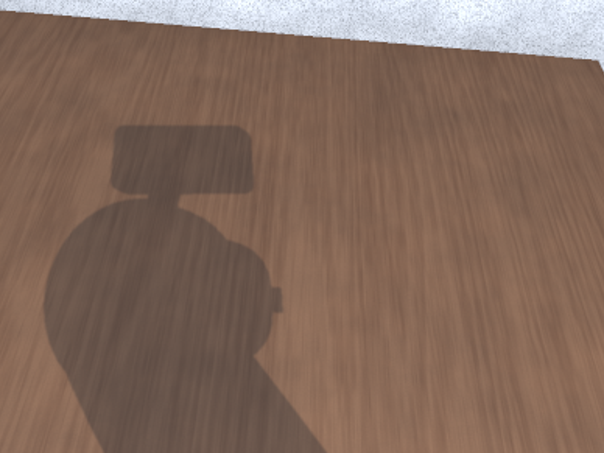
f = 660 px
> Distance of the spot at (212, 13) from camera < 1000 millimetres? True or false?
True.
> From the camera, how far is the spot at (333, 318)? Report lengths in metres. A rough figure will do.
It's about 0.38 metres away.
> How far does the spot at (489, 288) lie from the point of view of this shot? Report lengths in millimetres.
Around 408 millimetres.
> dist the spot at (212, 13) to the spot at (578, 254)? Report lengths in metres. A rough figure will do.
It comes to 0.36 metres.
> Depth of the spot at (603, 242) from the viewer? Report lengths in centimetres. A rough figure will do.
Looks like 44 centimetres.
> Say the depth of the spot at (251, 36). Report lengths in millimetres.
About 578 millimetres.
